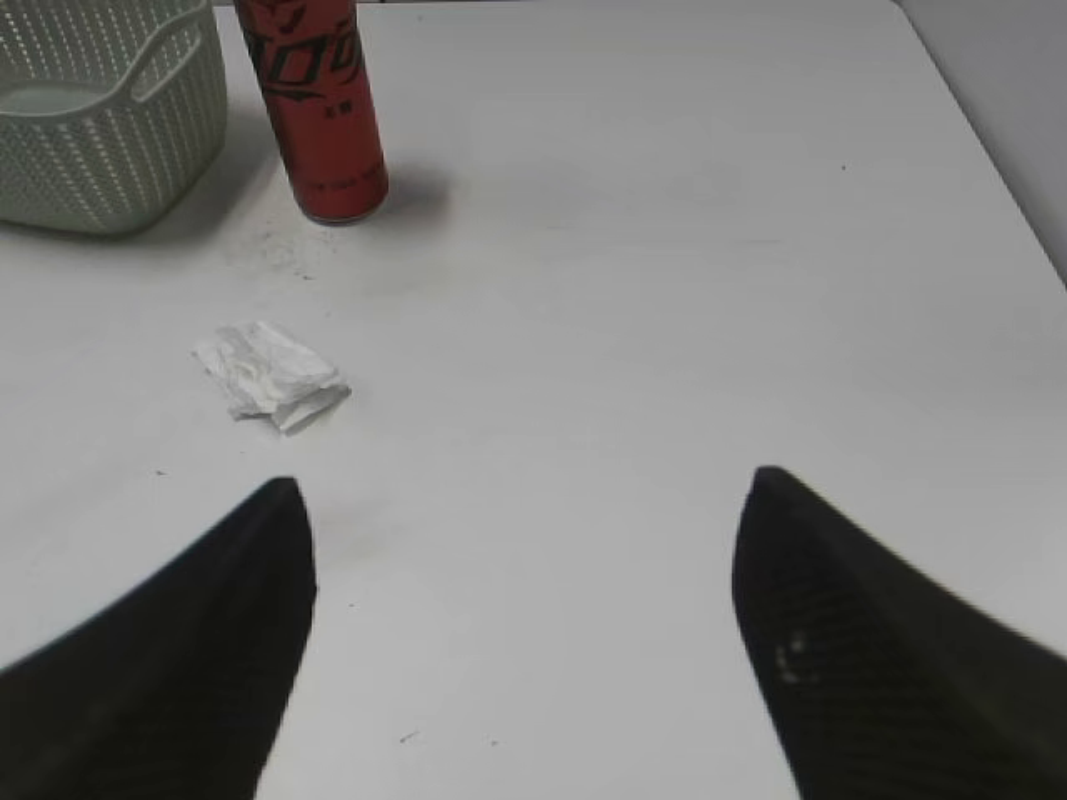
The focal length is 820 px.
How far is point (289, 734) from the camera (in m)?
0.292
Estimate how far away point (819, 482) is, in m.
0.349
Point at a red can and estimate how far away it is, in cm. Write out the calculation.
Position in the image: (314, 104)
Endpoints: (270, 115), (371, 97)
Size in pixels = sqrt((371 - 270)**2 + (115 - 97)**2) = 103 px
True size ~ 5.1 cm
Depth = focal length * true size / size in pixels = 820 * 5.1 / 103 = 40.6 cm
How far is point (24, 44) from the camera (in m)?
0.512
